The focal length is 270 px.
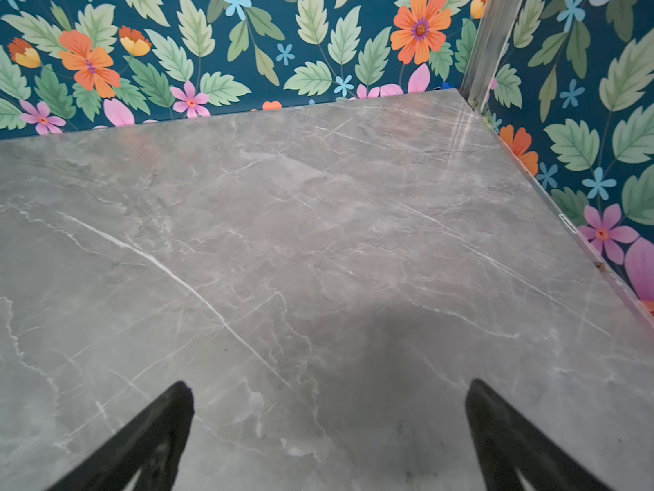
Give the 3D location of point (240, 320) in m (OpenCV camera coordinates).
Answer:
(-0.073, 0.059, 0.232)

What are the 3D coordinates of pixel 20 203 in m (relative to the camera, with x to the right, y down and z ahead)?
(-0.393, -0.050, 0.335)

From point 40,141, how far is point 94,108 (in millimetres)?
99

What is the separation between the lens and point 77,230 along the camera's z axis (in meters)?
0.303

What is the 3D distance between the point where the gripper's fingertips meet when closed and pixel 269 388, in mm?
122

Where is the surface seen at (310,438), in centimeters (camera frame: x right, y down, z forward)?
(-1.1, 11.8, 18.3)

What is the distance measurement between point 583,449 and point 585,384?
0.041 metres

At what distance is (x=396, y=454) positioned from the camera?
177mm

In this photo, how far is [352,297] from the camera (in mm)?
242

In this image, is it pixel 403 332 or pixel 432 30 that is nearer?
pixel 403 332

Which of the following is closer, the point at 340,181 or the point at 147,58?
the point at 340,181

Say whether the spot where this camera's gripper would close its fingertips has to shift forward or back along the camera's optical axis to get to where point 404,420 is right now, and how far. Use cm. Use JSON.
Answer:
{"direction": "forward", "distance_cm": 9.1}

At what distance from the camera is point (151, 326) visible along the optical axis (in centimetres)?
23.1

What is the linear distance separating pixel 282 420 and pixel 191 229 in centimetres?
20.4

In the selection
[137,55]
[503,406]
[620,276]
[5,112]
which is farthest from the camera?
[5,112]

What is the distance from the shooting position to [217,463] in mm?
176

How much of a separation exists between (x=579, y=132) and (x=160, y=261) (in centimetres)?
46.6

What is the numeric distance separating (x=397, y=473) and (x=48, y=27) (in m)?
0.613

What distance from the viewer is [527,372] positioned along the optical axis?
20.3cm

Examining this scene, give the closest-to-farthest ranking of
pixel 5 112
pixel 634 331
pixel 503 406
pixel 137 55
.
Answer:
1. pixel 503 406
2. pixel 634 331
3. pixel 137 55
4. pixel 5 112

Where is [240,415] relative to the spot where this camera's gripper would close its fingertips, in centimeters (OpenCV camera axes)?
(-5.7, 6.1, 9.5)

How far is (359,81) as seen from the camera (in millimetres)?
442

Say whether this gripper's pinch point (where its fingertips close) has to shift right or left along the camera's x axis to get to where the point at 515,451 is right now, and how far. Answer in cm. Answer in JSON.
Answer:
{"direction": "right", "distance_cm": 4.8}

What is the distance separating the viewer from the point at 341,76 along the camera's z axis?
43.4 centimetres

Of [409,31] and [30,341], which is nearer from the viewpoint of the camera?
[30,341]

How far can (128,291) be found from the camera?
25.3cm

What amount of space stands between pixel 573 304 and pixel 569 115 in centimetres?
21.2
